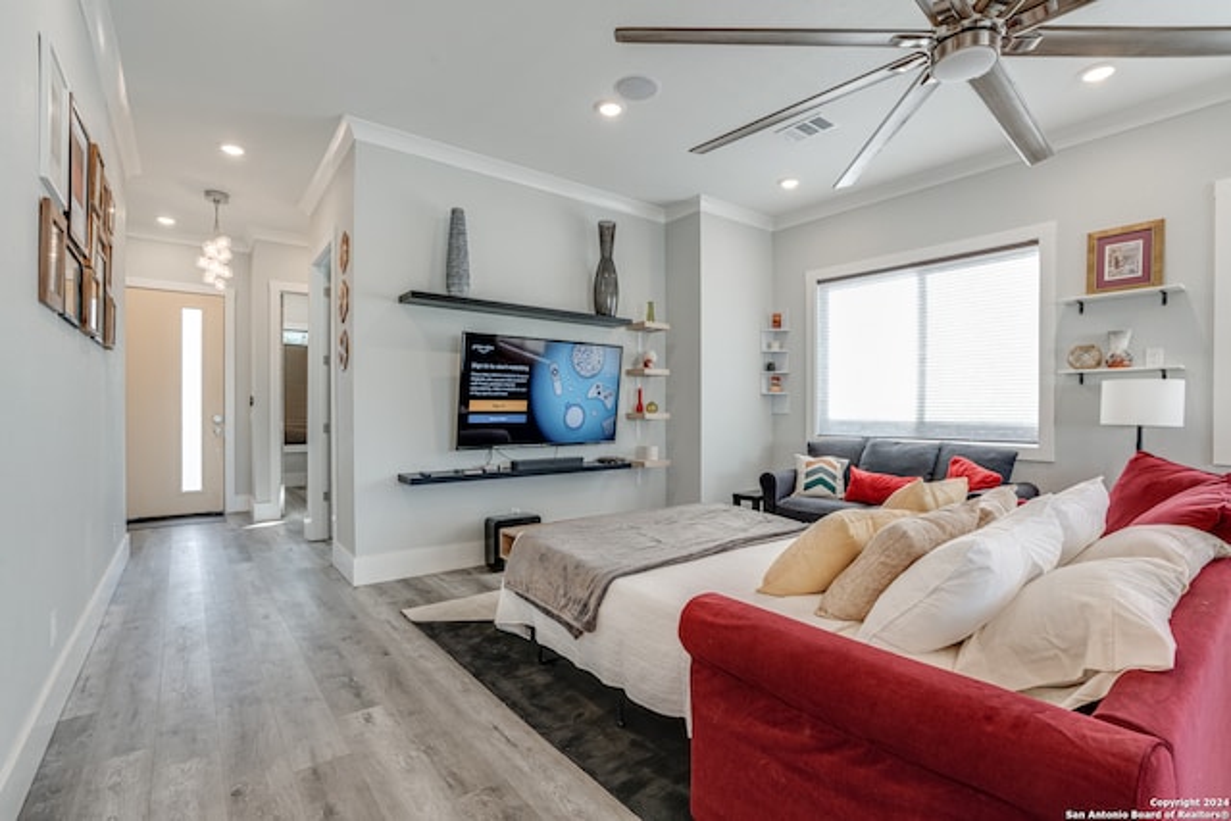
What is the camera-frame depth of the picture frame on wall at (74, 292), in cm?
239.8
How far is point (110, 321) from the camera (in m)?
3.355
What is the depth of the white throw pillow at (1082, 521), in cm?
177.1
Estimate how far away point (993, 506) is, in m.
1.980
